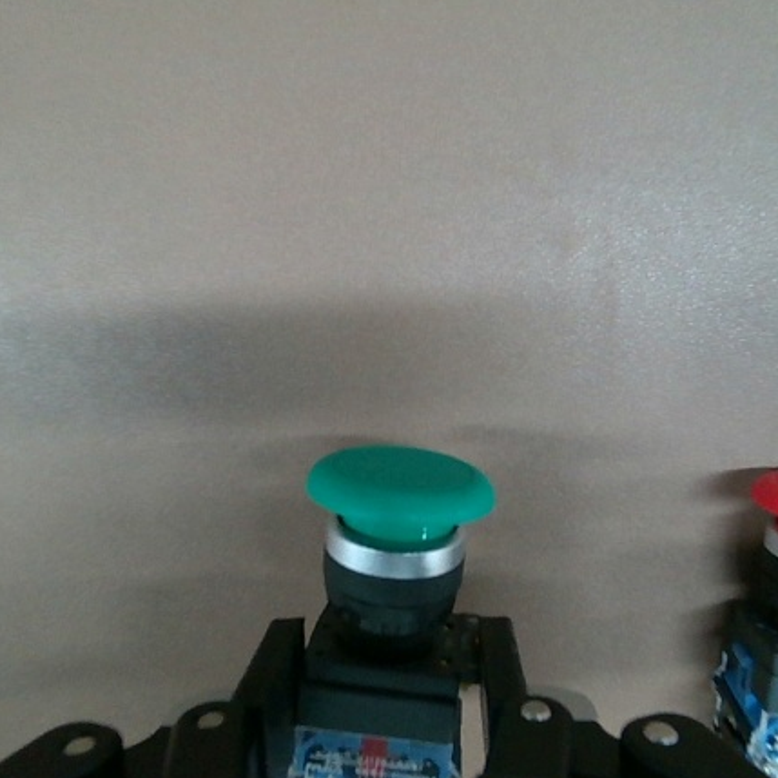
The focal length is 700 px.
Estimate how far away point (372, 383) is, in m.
0.19
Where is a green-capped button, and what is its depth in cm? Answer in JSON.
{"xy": [401, 495], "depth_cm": 13.7}
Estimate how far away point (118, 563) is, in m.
0.20
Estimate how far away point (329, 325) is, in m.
0.18
